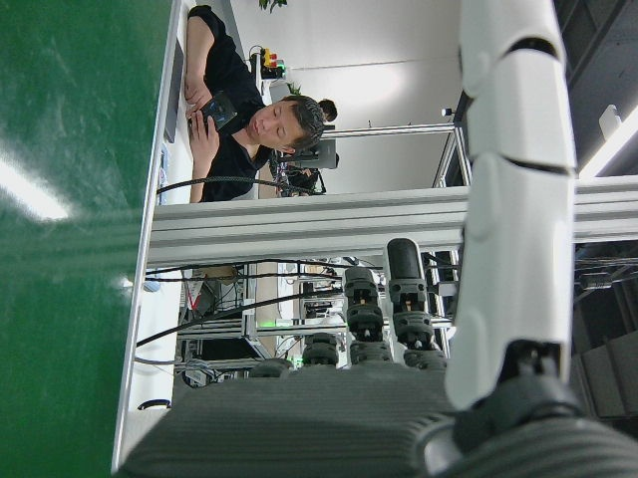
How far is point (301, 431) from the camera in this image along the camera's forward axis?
0.07 meters

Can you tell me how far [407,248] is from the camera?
23.3 centimetres

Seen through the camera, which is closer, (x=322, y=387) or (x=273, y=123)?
(x=322, y=387)

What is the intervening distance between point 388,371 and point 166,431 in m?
0.04

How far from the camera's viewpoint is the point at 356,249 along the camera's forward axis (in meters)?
0.44

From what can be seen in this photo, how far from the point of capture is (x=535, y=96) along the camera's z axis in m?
0.07

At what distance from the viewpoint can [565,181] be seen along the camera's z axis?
69 mm

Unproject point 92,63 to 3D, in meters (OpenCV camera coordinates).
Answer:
(-0.129, -0.101, 0.260)

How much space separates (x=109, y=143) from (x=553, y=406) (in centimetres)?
27.7

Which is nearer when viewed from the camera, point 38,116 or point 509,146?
point 509,146

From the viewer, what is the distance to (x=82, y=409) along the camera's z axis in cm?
22.8

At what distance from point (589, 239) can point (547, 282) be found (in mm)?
437

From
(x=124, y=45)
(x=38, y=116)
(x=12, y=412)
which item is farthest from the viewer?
(x=124, y=45)

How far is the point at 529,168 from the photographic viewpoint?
0.07 meters

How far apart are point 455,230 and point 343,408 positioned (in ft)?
1.28

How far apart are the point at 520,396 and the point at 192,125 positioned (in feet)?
4.63

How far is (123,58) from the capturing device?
301 mm

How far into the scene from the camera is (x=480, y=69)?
79 millimetres

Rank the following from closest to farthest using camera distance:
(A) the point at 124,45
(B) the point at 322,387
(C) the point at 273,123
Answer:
(B) the point at 322,387 → (A) the point at 124,45 → (C) the point at 273,123

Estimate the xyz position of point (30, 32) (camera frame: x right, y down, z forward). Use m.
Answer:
(-0.129, -0.094, 0.205)

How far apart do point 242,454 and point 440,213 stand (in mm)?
400

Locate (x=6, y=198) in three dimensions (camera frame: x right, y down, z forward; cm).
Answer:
(-12.5, -1.7, 18.4)

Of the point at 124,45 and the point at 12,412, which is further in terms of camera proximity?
the point at 124,45
